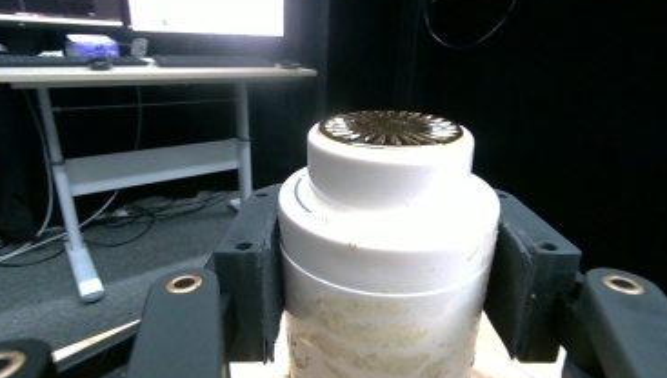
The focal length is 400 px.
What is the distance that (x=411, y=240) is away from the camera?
69mm

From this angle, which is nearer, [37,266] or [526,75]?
[526,75]

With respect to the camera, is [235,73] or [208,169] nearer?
[235,73]

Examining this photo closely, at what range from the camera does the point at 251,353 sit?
0.255 feet

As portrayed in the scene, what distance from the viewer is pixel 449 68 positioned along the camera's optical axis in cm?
133.9

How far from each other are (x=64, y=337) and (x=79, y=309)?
4.99 inches

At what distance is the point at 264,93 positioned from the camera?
6.563 ft

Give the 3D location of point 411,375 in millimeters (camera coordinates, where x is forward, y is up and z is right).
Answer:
(78, -37, 16)

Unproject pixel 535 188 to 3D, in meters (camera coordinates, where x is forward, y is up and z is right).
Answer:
(1.158, 0.003, 0.597)

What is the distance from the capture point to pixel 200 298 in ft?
0.213

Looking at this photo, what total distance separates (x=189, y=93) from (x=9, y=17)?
2.121 feet

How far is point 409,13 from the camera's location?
4.411 ft

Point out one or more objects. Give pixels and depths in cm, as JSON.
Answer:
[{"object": "white jar", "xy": [388, 275], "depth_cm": 7.0}]

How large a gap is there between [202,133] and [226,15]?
55.4 cm

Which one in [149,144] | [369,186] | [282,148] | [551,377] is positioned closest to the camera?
[369,186]

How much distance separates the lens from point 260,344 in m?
0.077

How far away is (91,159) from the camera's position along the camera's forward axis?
5.296ft
